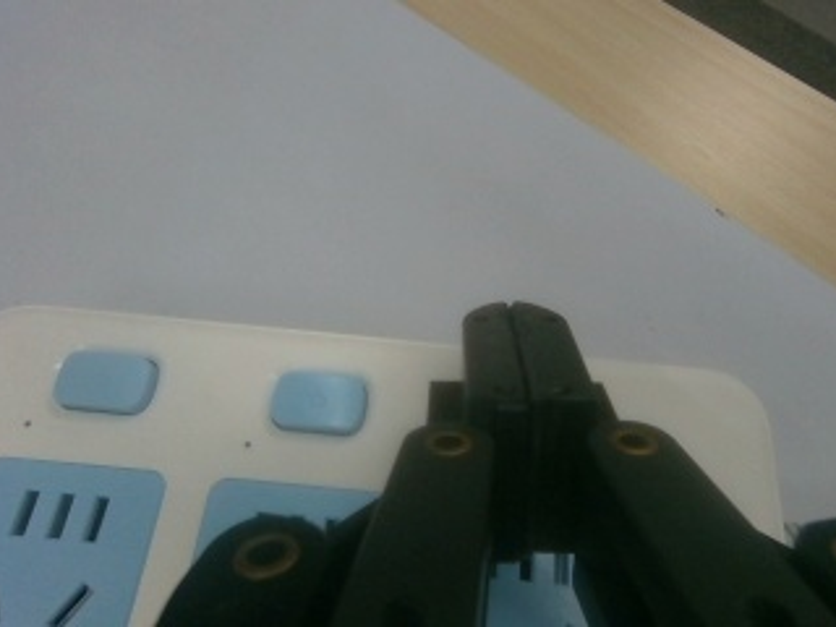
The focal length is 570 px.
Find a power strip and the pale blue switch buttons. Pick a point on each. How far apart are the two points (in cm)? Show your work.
Power strip: pixel (338, 458), depth ≈ 10.9 cm
Pale blue switch buttons: pixel (317, 401), depth ≈ 11.2 cm
Difference across the image ≈ 1.2 cm
Depth difference = 11.2 - 10.9 = 0.3 cm
Distance = √(difference across the image² + depth difference²) = √(1.2² + 0.3²) = 1.2 cm
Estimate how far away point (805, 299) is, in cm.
16.6
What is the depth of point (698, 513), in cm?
5.9
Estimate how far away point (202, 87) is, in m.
0.183
